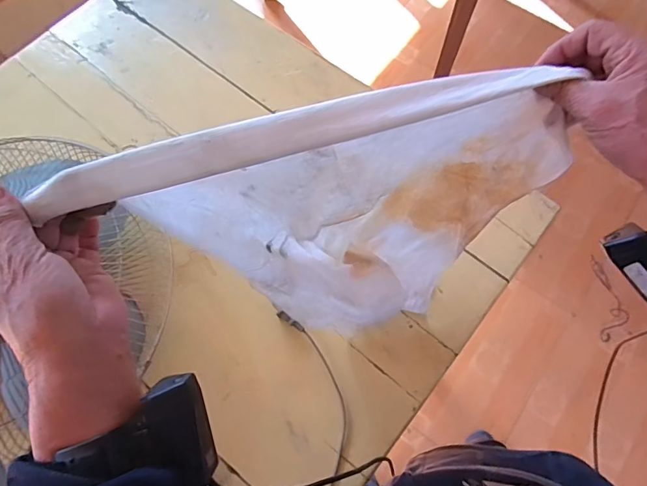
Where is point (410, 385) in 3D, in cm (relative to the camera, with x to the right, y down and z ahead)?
(11.3, 18.5, 57.7)

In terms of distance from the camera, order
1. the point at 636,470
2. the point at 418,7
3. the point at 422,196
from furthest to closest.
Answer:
1. the point at 418,7
2. the point at 636,470
3. the point at 422,196

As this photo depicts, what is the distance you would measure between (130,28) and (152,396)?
2.505 ft

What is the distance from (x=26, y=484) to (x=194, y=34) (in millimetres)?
745

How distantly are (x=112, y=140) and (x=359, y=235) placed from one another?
1.457 ft

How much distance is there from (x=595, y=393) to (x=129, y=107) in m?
1.456

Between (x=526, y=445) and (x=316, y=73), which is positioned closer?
(x=316, y=73)

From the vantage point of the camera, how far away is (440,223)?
516 mm

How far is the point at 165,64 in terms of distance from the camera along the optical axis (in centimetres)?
77.4

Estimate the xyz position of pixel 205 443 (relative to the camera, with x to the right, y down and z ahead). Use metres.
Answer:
(-0.078, 0.132, 0.292)

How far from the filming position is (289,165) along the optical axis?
15.16 inches

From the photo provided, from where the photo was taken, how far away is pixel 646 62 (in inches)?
12.25

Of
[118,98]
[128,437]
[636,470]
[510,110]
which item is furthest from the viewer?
[636,470]

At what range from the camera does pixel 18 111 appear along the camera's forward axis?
0.749 meters

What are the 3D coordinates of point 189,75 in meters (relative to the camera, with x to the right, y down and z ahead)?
(-0.230, -0.287, 0.760)

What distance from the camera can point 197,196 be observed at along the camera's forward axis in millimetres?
388

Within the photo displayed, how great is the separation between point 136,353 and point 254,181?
299 mm

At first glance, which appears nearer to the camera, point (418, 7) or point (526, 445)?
point (526, 445)

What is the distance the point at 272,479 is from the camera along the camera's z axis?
540mm

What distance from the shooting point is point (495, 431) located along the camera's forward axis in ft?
4.261

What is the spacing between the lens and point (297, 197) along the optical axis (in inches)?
16.35

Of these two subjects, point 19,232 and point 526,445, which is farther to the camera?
point 526,445

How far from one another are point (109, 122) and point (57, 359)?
0.576 meters
